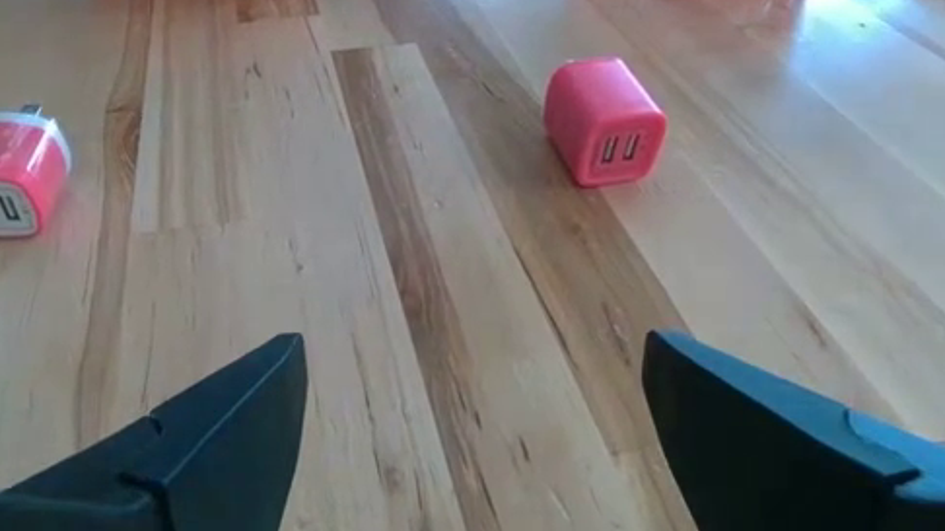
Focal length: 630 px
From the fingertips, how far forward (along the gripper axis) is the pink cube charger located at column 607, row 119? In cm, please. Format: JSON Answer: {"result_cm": 13.2}
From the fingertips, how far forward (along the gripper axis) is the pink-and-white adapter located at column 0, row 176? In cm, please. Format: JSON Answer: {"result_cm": 10.2}
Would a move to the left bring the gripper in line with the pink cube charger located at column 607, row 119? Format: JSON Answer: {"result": false}
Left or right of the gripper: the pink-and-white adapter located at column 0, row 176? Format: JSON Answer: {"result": "left"}
